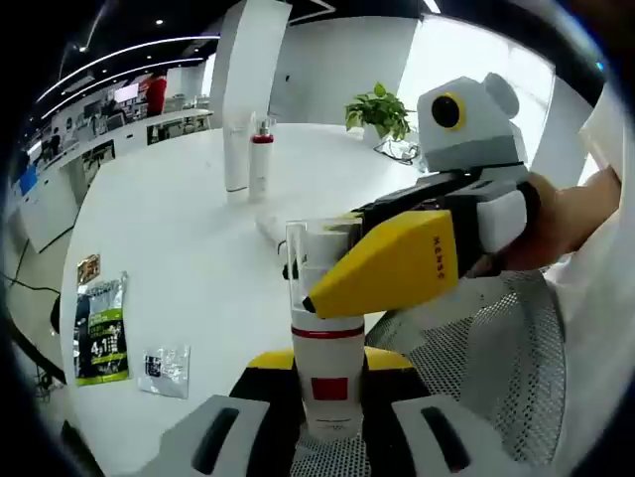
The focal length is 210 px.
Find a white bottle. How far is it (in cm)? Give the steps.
Position in the image: (326, 382)
Edge pixels: (291, 331), (363, 329)
Size in pixels = √((363 - 291)² + (331 - 329)²) = 72 px
Physical size ≈ 2.8 cm
Depth = focal length × physical size / size in pixels = 210 × 2.8 / 72 = 8.2 cm
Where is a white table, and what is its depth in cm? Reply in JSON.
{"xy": [169, 230], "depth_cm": 28.3}
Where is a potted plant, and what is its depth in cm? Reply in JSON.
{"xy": [381, 108], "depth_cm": 90.1}
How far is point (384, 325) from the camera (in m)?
0.247
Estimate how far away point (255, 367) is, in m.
0.082
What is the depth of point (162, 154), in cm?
54.2
